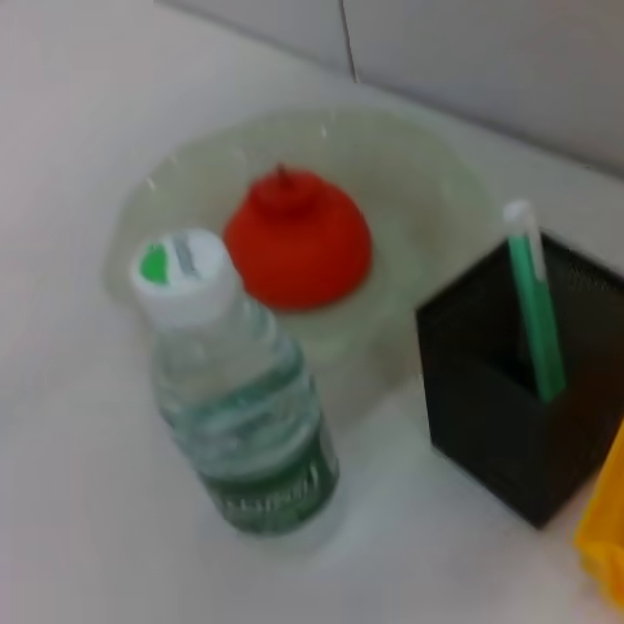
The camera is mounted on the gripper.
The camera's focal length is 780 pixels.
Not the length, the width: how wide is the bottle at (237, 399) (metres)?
approximately 0.055 m
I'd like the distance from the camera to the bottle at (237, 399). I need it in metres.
approximately 0.287 m
